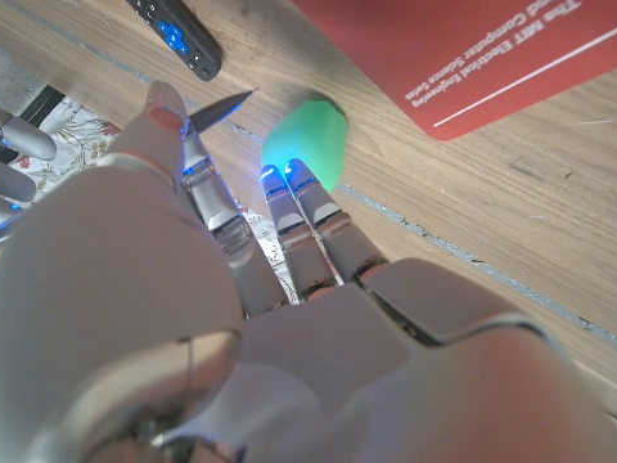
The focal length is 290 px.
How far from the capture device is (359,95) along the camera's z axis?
0.229 m

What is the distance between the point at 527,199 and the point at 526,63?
0.138 meters

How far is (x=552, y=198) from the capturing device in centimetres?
22.7

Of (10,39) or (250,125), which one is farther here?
(10,39)

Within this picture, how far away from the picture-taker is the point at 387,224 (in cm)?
36.8

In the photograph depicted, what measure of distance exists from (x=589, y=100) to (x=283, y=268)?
1.535 ft

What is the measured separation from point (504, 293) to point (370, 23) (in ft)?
1.107

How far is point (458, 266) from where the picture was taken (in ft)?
1.212

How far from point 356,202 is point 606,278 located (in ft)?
0.697

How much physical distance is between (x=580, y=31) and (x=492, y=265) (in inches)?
10.10

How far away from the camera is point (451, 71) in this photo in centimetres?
14.3

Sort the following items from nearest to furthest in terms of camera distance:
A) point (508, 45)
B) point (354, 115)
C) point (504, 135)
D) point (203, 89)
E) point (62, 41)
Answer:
point (508, 45)
point (504, 135)
point (354, 115)
point (203, 89)
point (62, 41)

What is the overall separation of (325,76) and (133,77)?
31.1 centimetres

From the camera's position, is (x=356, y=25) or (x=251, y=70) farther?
(x=251, y=70)

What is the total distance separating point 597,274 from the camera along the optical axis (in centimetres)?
27.1

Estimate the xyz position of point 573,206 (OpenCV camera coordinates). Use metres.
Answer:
(0.176, -0.015, 0.225)

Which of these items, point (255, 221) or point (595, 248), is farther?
point (255, 221)

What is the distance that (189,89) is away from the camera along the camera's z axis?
0.332 metres

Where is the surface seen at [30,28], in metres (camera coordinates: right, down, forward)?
(-0.452, -0.303, 0.411)

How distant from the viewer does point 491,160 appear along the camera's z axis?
223mm

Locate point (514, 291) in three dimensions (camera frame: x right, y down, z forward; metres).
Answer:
(0.222, 0.061, 0.354)

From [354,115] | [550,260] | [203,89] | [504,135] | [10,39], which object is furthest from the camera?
[10,39]

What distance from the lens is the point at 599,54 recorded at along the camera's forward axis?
11.7 cm
